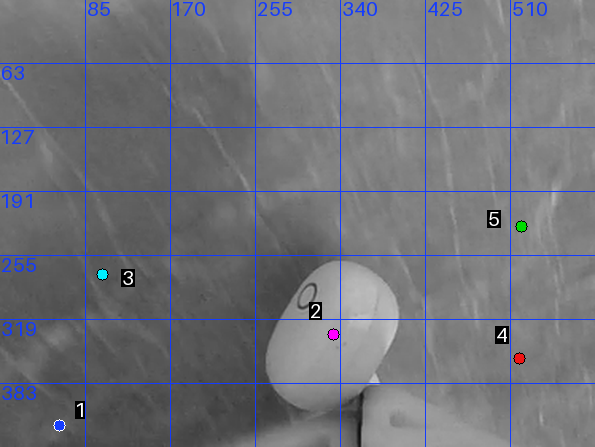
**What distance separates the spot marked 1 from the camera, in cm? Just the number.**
9.6

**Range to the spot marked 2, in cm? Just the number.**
8.4

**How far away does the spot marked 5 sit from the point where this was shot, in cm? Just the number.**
10.8

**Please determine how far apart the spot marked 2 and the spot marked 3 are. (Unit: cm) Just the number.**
3.5

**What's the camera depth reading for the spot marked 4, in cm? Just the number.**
11.3

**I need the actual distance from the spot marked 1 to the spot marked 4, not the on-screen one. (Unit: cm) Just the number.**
7.8

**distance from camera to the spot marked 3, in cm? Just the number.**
9.4

